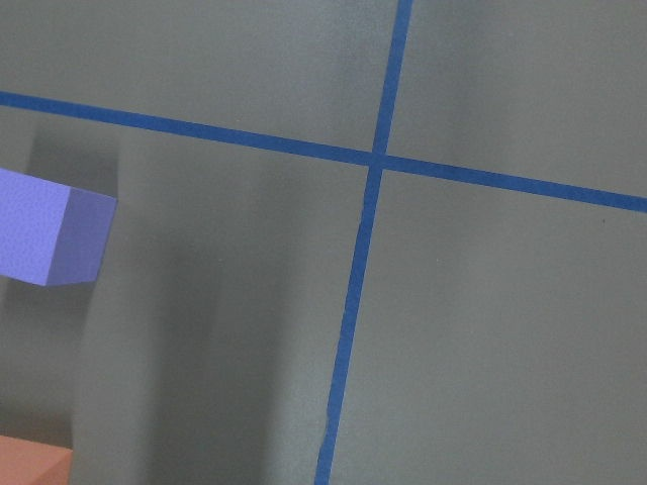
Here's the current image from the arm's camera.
orange block position in the image:
(x=31, y=465)
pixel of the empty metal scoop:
Not visible.
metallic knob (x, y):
No metallic knob in view.
